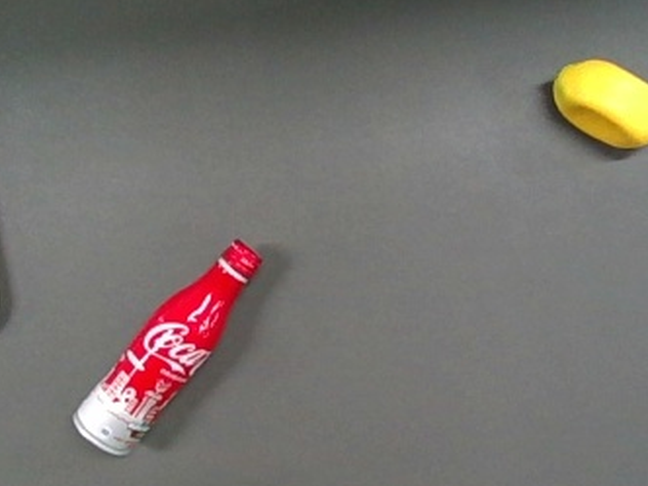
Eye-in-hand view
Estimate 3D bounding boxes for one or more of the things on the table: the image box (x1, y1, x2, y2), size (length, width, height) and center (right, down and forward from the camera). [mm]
red coca-cola bottle: [74, 240, 262, 455]; [181, 50, 54]; [-111, 78, 569] mm

